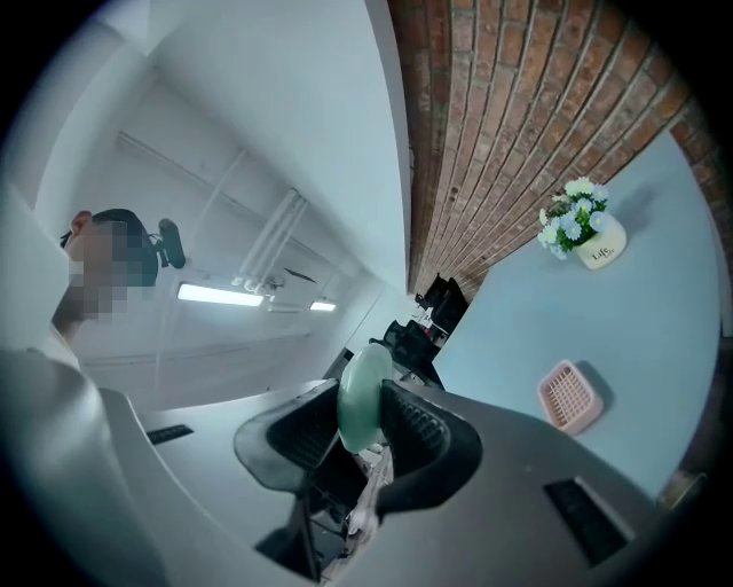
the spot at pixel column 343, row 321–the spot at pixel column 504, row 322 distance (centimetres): 495
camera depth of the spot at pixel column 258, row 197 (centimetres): 162
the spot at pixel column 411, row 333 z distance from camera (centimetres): 153
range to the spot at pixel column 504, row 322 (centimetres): 54
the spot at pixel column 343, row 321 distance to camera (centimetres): 529
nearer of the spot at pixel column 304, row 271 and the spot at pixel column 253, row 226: spot at pixel column 253, row 226
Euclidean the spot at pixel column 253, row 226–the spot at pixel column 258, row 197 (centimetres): 39
